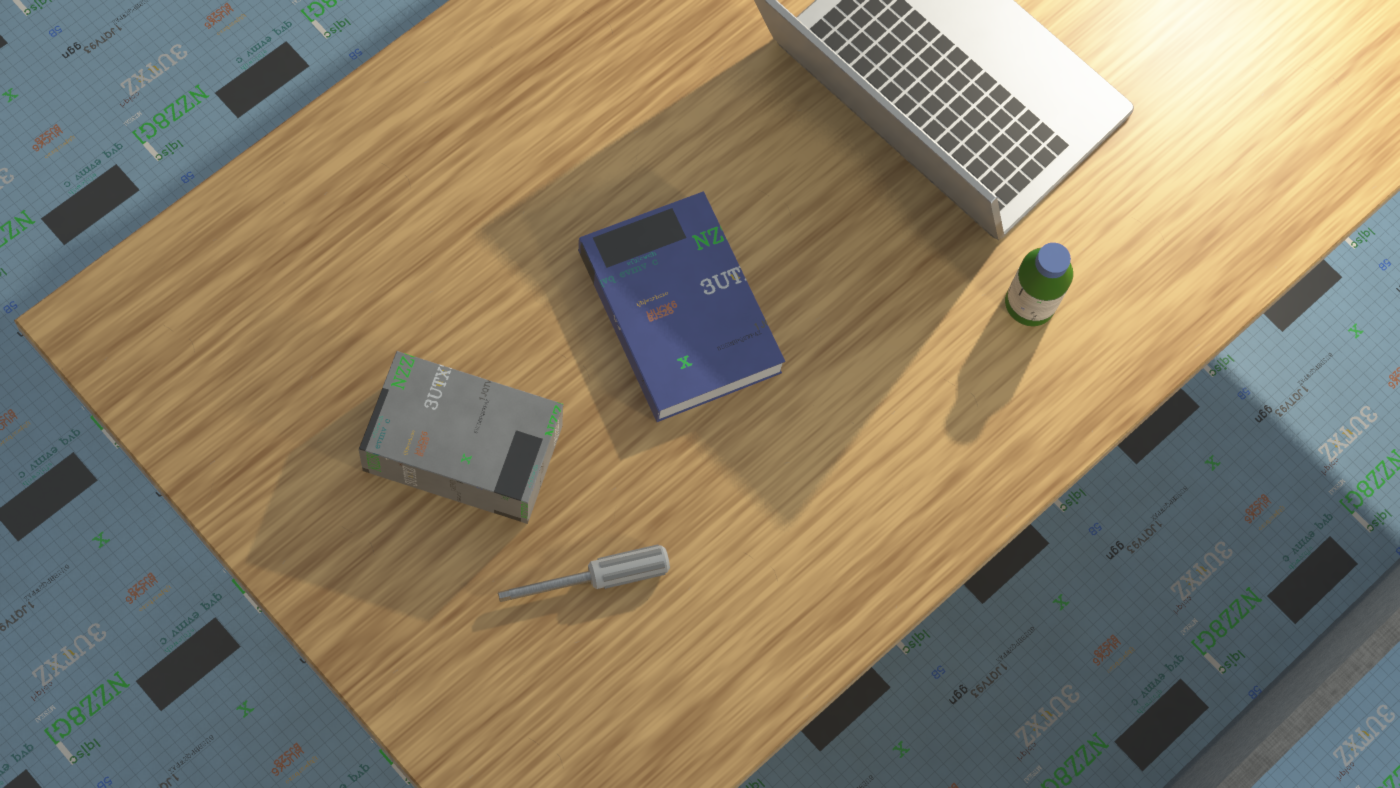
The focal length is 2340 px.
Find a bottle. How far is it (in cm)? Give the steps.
Location: (1039, 285)
Edges: (1016, 272), (1064, 295)
Apparent size = √((1064 − 1016)² + (295 − 272)²) = 53 px
Physical size ≈ 4.9 cm
Depth = focal length × physical size ÷ apparent size = 2340 × 4.9 ÷ 53 = 216.3 cm
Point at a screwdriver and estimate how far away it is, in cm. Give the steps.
Location: (603, 572)
Edges: (498, 597), (667, 558)
Apparent size = √((667 − 498)² + (597 − 558)²) = 173 px
Physical size ≈ 15.5 cm
Depth = focal length × physical size ÷ apparent size = 2340 × 15.5 ÷ 173 = 209.7 cm
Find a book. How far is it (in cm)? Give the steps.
Location: (680, 306)
Edges: (640, 215), (722, 395)
Apparent size = √((722 − 640)² + (395 − 215)²) = 198 px
Physical size ≈ 19.3 cm
Depth = focal length × physical size ÷ apparent size = 2340 × 19.3 ÷ 198 = 228.1 cm
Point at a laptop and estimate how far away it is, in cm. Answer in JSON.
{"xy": [959, 93], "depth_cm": 228.6}
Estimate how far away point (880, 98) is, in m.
2.084
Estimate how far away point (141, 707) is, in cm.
264.1
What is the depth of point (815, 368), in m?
2.188
